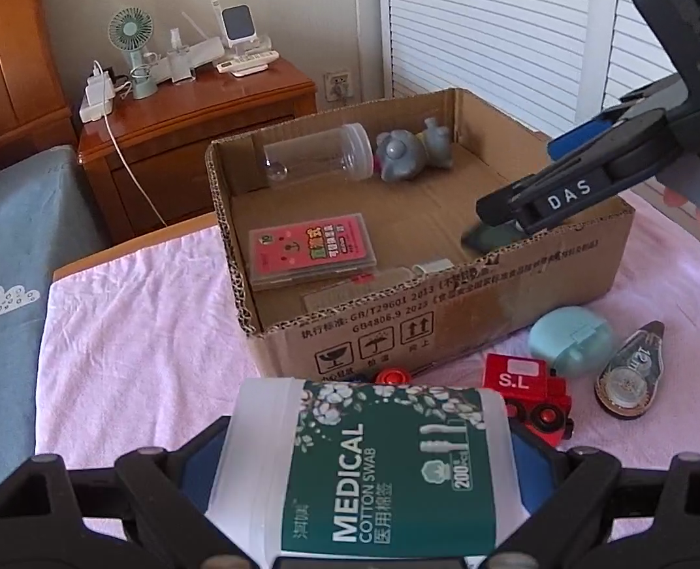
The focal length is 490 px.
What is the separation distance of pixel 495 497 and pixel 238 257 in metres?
0.23

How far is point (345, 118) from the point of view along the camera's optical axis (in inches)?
17.10

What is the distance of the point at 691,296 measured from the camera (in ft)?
1.04

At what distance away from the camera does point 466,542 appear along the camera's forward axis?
0.324 feet

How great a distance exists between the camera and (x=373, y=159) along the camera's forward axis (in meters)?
0.42

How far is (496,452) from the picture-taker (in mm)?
117

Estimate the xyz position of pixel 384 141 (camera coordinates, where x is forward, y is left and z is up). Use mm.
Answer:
(424, -31, 129)

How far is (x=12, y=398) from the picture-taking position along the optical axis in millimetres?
412

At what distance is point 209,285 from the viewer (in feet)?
1.22

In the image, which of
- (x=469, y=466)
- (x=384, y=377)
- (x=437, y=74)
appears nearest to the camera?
(x=469, y=466)

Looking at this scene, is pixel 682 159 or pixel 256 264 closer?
pixel 682 159

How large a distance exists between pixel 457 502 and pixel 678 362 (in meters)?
0.26

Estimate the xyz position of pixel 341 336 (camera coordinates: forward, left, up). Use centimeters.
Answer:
(24.5, 0.5, -2.6)

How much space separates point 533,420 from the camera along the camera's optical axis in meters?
0.23

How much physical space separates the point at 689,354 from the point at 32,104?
3.781 feet

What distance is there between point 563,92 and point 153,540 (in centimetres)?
85.9

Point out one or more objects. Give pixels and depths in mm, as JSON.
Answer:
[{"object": "correction-tape dispenser", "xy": [629, 370], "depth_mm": 266}, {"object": "red toy train", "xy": [531, 392], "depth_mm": 244}, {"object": "green label", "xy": [375, 470], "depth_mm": 113}, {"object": "pale blue oval case", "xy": [571, 341], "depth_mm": 273}, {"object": "pink cloth", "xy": [127, 366], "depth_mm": 319}, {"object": "brown corrugated cardboard box", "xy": [603, 261], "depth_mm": 292}]

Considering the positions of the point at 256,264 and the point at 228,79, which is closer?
the point at 256,264
